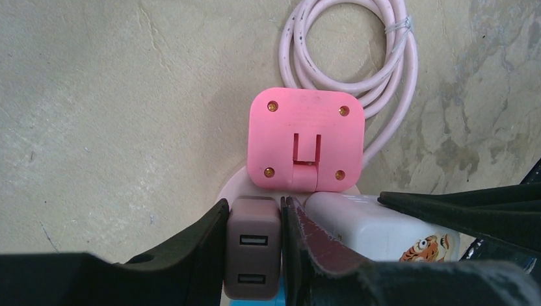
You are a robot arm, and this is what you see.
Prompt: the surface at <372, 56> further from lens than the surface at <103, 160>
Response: Yep.

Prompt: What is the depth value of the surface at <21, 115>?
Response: 16.0 centimetres.

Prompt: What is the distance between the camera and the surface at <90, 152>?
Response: 17.1 centimetres.

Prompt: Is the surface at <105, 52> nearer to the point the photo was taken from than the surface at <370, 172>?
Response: Yep.

